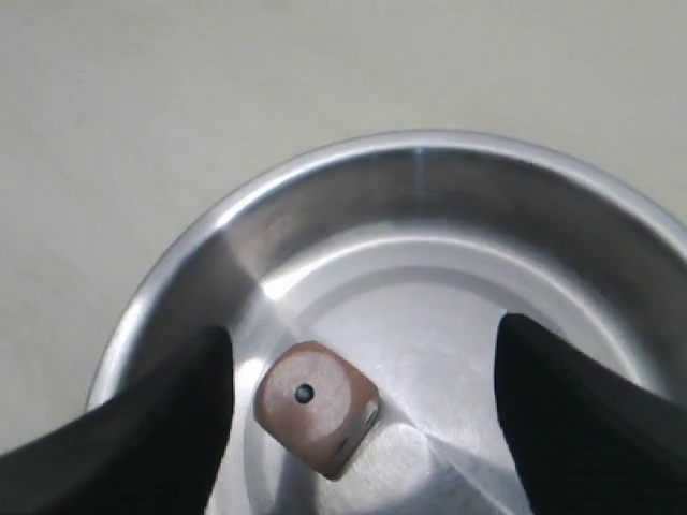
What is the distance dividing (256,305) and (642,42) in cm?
20.8

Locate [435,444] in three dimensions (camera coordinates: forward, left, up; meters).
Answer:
(0.168, -0.029, -0.066)

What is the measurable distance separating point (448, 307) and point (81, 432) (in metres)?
0.137

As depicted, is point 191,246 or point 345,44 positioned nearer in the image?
point 191,246

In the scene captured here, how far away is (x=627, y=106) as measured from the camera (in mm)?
226

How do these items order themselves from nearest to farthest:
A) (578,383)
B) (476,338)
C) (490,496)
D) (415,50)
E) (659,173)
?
(578,383), (490,496), (476,338), (659,173), (415,50)

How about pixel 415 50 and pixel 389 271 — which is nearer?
pixel 389 271

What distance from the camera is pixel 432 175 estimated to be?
18.5 cm

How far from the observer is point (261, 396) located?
15.3 centimetres

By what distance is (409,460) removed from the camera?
167 mm

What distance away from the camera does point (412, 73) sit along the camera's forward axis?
0.250m

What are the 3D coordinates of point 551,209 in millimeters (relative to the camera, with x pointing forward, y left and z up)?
(173, -68, 9)

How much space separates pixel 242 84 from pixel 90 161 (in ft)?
0.259

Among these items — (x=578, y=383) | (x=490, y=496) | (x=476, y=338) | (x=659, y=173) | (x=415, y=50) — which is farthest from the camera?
(x=415, y=50)

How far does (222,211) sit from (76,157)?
0.386ft

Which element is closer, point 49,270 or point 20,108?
point 49,270

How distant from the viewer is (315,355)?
0.155 meters

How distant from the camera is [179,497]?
0.283 feet

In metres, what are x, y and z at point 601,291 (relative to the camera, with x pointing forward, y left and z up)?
(0.177, -0.086, -0.018)

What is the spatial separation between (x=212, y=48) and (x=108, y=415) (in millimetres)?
231

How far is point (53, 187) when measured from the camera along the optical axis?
0.242 m

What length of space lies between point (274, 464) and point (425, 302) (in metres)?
0.074

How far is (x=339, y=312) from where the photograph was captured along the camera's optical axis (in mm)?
193
